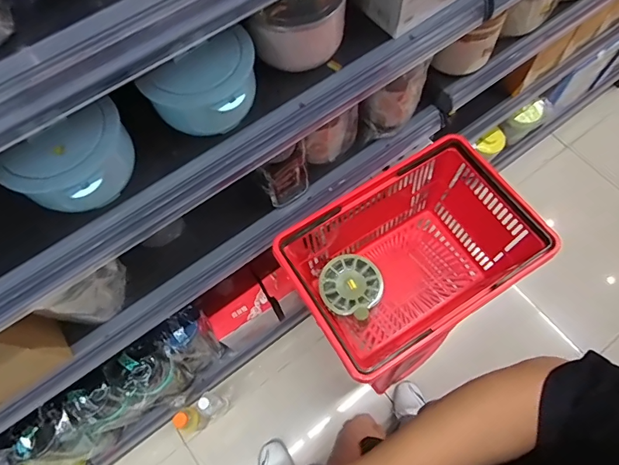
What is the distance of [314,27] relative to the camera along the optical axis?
58.7cm

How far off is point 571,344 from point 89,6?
225.4cm

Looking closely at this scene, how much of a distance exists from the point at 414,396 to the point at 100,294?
96.2 centimetres

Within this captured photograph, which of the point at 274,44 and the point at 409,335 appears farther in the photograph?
the point at 409,335

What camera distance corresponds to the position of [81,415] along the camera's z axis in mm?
932

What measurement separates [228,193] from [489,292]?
0.529m

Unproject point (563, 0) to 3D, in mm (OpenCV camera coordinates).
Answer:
(573, -524, 954)

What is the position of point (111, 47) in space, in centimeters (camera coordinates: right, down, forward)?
(-22.5, -21.1, 48.0)

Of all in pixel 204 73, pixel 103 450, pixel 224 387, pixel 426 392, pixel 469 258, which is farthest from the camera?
pixel 426 392

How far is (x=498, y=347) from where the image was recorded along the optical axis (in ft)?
6.649

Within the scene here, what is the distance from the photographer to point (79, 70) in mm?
475

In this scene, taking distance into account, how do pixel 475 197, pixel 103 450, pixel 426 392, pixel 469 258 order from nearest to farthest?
pixel 475 197 < pixel 469 258 < pixel 103 450 < pixel 426 392

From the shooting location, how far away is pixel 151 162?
0.598 metres

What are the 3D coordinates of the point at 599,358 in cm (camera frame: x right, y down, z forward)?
(27.0, 11.7, 39.3)

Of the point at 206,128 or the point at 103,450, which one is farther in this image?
the point at 103,450

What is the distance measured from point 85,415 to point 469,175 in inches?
39.57

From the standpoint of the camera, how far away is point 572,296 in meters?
1.956

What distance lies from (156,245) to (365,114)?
1.645 feet

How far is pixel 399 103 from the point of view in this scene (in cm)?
83.7

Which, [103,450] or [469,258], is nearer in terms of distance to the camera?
[469,258]

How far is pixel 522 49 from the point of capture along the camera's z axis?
1095mm

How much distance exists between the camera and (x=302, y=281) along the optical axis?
0.795 metres

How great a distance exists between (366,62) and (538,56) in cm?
73.1
